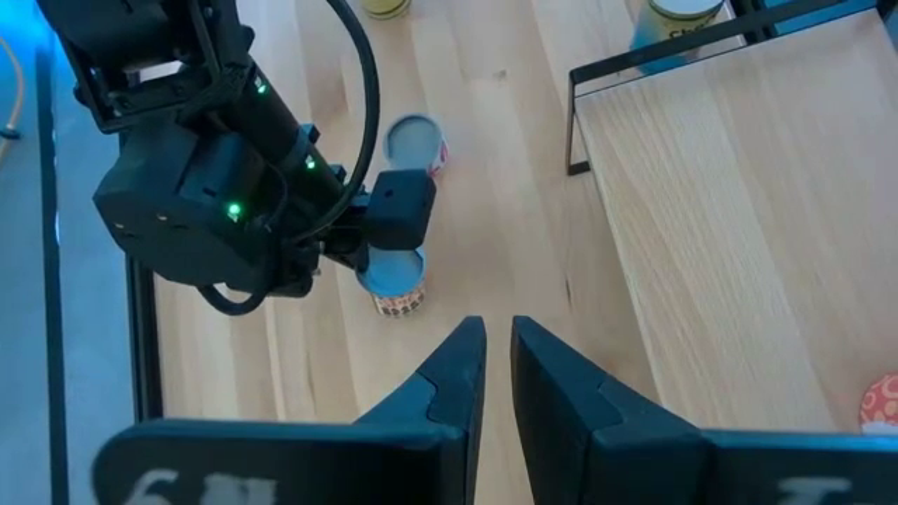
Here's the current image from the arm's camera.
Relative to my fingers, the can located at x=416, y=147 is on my left.
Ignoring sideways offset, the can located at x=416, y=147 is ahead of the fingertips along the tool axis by 0.399m.
